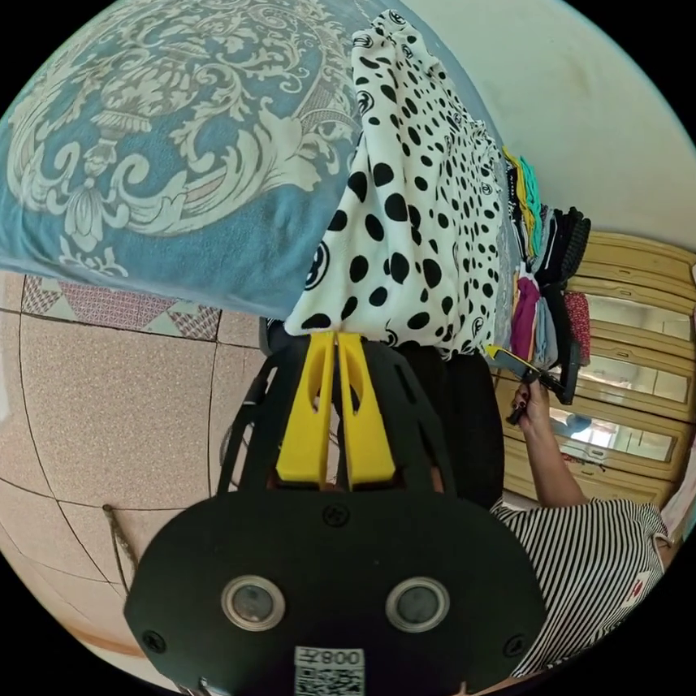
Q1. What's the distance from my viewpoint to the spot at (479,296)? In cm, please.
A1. 43.9 cm

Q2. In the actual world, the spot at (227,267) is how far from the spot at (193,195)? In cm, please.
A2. 6.3 cm

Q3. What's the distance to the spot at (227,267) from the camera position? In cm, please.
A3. 15.8 cm

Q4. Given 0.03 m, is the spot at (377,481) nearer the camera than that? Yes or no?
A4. no

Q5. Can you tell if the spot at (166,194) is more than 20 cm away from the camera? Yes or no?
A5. no

